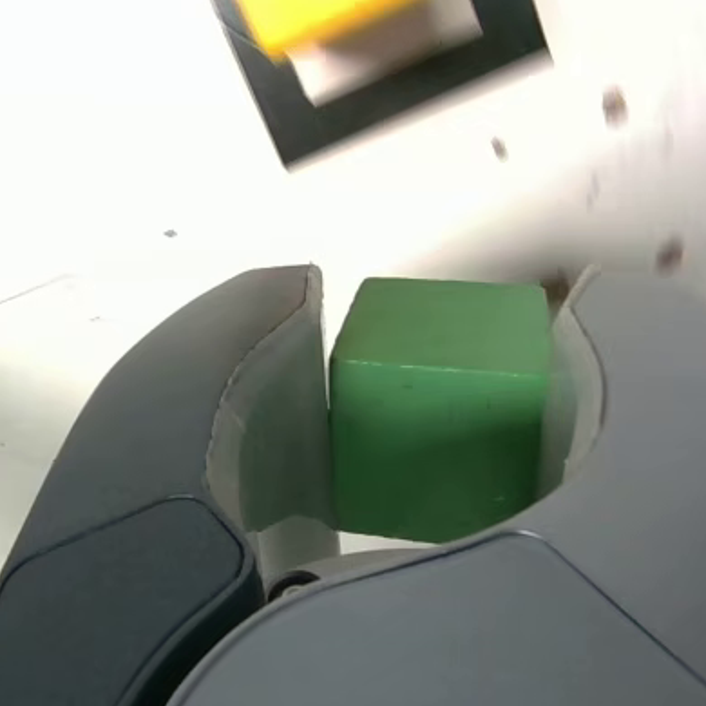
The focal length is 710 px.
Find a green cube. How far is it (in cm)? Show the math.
Location: (457, 428)
Opposite edges: (332, 406), (540, 415)
Apparent span = √((540 − 332)² + (415 − 406)²) = 208 px
Actual span ≈ 3.3 cm
Depth = focal length × actual span ÷ apparent span = 710 × 3.3 ÷ 208 = 11.3 cm
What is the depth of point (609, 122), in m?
0.234
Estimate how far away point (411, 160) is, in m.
0.249
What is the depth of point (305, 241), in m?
0.268
